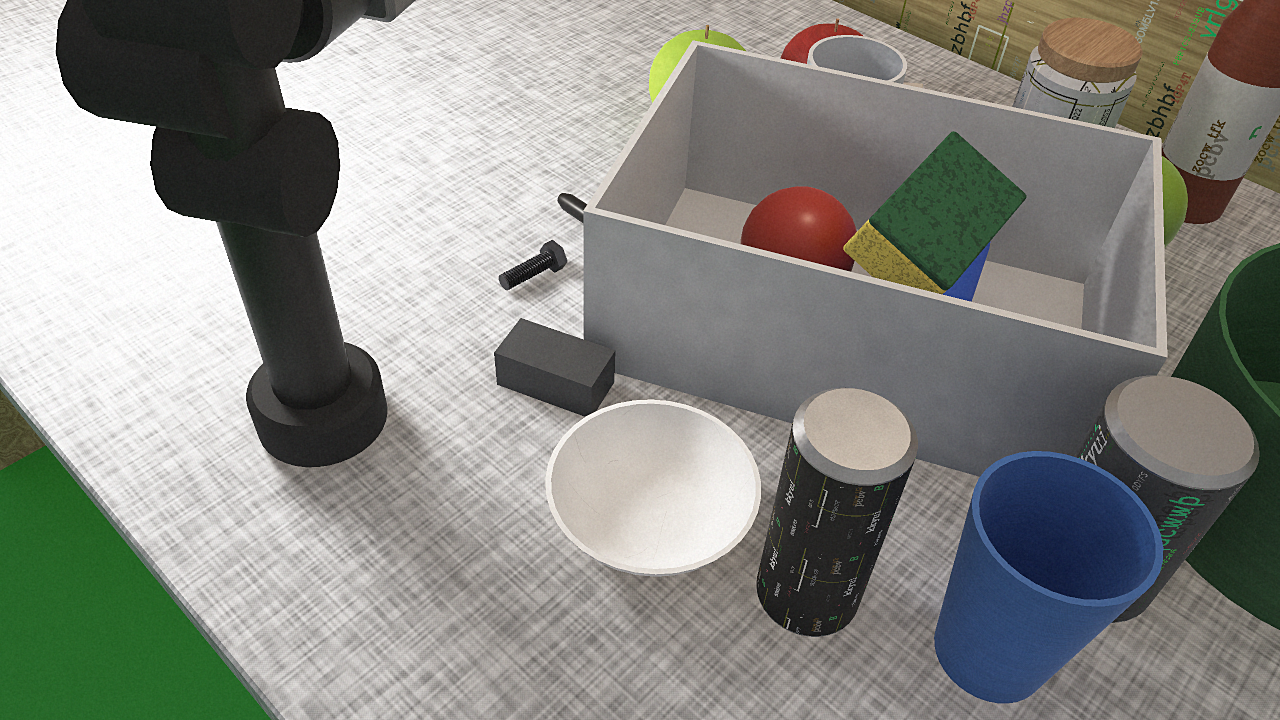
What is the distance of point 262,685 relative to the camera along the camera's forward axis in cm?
47.3

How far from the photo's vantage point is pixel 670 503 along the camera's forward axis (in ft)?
1.804

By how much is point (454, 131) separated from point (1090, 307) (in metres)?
0.488

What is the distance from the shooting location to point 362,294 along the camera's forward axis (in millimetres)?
662

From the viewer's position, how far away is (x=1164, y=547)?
1.507 ft

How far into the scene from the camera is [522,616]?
1.651 feet

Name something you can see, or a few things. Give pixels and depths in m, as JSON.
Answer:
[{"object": "cup", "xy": [1055, 548], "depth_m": 0.474}, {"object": "bowl", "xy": [653, 487], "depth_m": 0.557}]

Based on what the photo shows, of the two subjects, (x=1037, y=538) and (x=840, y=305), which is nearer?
(x=1037, y=538)

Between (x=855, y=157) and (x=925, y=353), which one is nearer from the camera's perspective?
(x=925, y=353)

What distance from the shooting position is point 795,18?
949 mm

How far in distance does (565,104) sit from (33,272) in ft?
1.343

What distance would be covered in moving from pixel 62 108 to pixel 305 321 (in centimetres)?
45.3

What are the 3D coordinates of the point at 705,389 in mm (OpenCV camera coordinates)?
(40, 18, 604)

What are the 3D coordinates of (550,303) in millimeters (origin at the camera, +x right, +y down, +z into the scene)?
(-59, -37, 663)

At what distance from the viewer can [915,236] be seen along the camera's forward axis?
547 mm

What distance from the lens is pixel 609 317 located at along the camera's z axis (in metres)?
0.589

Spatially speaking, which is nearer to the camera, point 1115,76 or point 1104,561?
point 1104,561

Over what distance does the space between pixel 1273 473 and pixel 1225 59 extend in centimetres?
33.9
